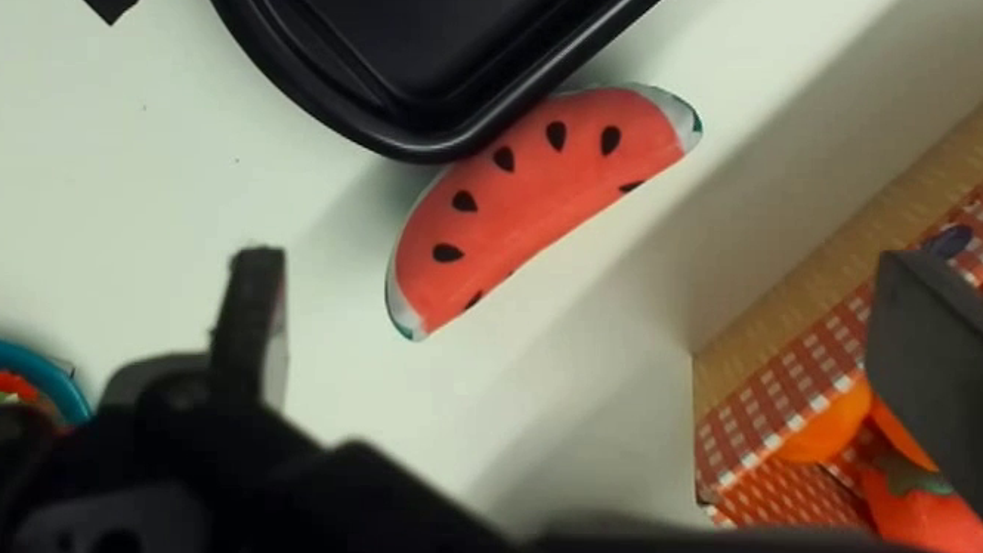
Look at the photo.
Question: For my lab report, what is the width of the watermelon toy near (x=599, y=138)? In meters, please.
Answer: 0.043 m

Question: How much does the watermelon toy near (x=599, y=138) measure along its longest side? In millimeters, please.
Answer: 127 mm

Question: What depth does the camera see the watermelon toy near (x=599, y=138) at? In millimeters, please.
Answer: 397 mm

